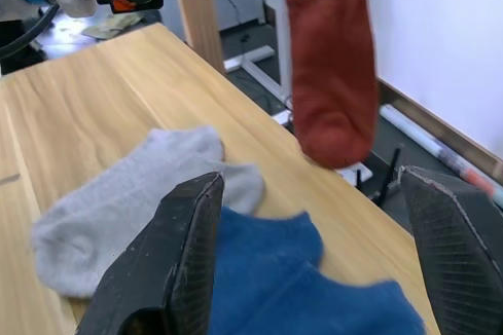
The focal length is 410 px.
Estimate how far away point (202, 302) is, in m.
0.07
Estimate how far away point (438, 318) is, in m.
0.08
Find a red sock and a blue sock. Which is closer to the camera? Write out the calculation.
Red sock: at (334, 81), depth ≈ 34.1 cm
Blue sock: at (289, 326), depth ≈ 26.1 cm
Compare the depths: 26.1 < 34.1
Closer to the camera: blue sock
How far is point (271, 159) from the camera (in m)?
0.39
